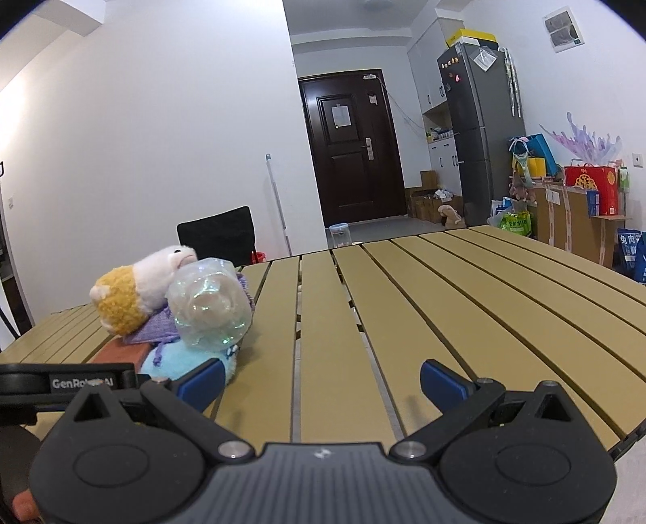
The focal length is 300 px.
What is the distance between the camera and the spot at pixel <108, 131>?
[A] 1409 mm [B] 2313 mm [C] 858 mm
A
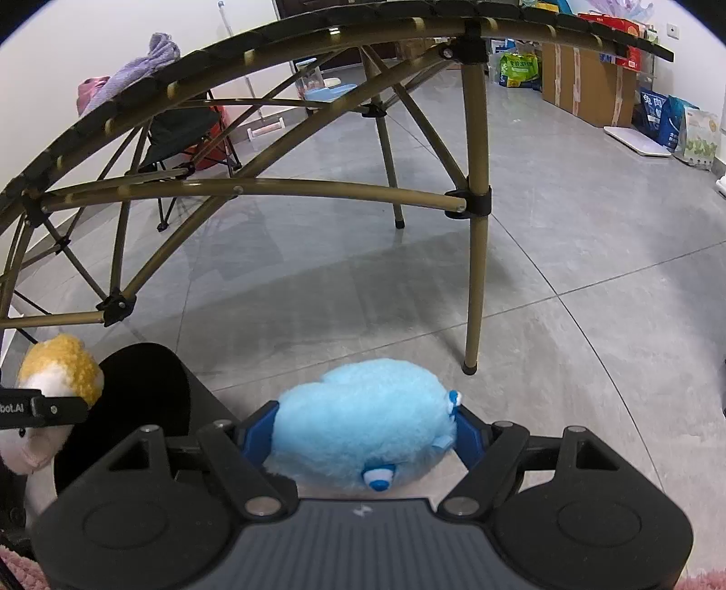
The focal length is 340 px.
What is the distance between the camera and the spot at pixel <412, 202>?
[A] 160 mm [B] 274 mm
B
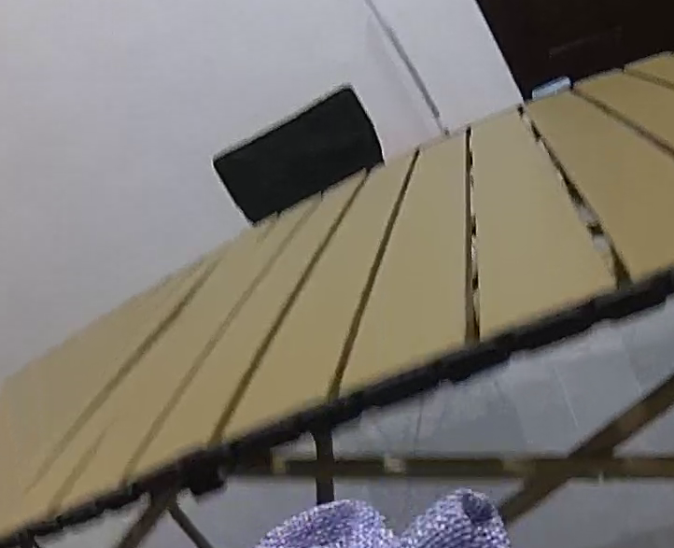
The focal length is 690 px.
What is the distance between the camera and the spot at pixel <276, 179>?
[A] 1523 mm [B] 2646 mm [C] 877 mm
A
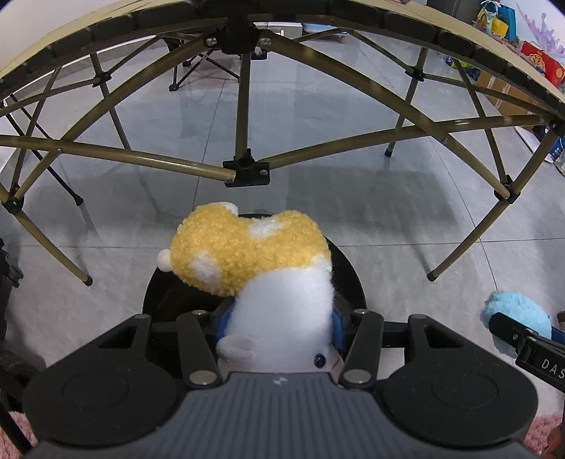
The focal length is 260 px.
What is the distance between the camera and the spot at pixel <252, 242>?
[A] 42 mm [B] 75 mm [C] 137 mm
C
